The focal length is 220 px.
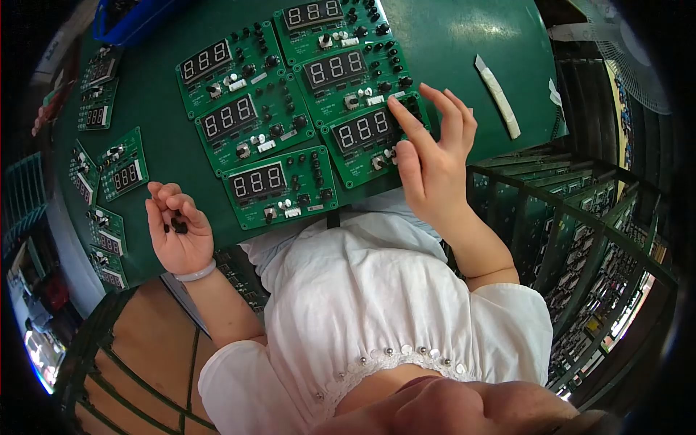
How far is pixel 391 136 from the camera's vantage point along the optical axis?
231 millimetres

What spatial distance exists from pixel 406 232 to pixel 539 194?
0.331m

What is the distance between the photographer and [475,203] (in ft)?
2.236

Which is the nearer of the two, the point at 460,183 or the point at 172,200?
the point at 172,200

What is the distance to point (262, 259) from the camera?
0.485 metres

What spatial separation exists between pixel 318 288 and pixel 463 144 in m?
0.227

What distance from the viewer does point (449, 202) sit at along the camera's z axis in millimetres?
212

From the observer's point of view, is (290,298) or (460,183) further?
(290,298)

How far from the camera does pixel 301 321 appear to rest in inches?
8.87

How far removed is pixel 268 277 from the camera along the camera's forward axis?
0.449 metres

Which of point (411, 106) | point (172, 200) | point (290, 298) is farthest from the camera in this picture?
point (290, 298)

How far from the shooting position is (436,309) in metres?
0.221

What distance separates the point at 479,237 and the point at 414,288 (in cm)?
11.0

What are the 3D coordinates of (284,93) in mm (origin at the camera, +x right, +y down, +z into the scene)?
(-63, -131, 195)

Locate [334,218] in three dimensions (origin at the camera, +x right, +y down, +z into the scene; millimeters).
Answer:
(-23, -5, 421)

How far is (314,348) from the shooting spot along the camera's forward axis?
0.669 feet

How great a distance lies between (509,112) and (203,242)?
44.8cm

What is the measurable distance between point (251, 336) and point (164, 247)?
0.732 ft

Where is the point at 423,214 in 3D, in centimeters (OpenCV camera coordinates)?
(8.2, -0.7, 22.8)

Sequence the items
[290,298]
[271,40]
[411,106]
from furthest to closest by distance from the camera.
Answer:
[290,298], [411,106], [271,40]

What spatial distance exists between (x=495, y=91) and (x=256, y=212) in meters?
0.355

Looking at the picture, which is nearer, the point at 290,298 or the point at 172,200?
the point at 172,200

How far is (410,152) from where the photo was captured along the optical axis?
0.633ft
